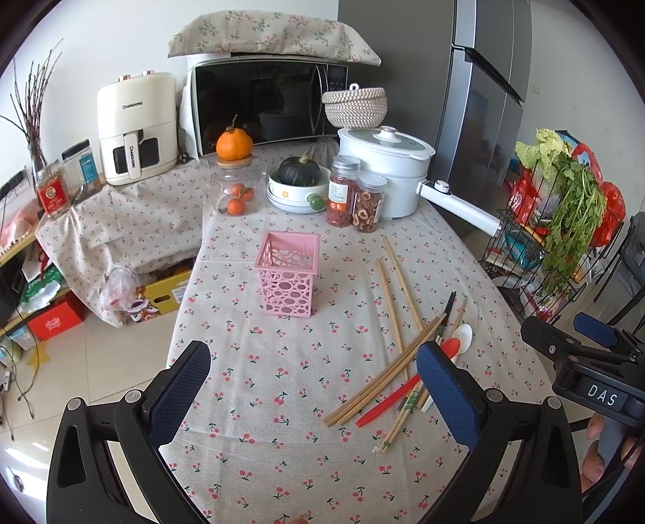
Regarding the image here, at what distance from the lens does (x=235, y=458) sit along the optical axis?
205 mm

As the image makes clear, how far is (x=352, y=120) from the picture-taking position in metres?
0.525

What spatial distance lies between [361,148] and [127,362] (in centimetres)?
85.8

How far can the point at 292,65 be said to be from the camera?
19.14 inches

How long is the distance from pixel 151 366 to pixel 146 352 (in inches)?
2.20

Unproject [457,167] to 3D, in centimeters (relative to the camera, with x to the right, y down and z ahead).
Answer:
(46.0, -33.9, 65.4)

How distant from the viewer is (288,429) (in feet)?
0.787

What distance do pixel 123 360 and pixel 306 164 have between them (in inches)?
30.42

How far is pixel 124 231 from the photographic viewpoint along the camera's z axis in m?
0.510

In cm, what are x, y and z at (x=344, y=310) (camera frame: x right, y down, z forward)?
(4.4, 6.0, 37.6)

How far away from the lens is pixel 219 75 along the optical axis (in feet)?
1.355

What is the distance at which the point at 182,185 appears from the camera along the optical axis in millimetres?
582

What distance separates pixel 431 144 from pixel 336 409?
0.771m

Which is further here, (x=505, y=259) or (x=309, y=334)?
(x=505, y=259)

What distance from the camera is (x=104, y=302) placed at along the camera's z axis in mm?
460

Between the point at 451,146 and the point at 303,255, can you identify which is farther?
the point at 451,146

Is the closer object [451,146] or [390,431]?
[390,431]

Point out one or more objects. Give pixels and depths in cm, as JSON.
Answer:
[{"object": "red plastic spoon", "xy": [402, 386], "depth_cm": 27.5}, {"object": "pink perforated utensil holder", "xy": [288, 275], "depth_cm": 30.2}, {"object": "microwave", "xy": [265, 105], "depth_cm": 53.9}, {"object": "white plastic spoon", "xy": [460, 335], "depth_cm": 33.2}]
